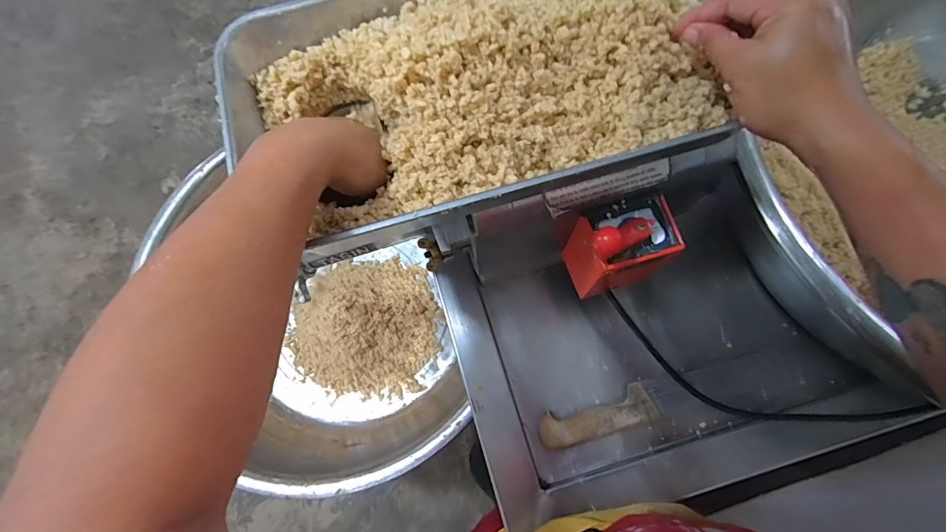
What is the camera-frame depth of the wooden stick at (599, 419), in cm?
47.8
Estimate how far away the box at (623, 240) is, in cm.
40.6
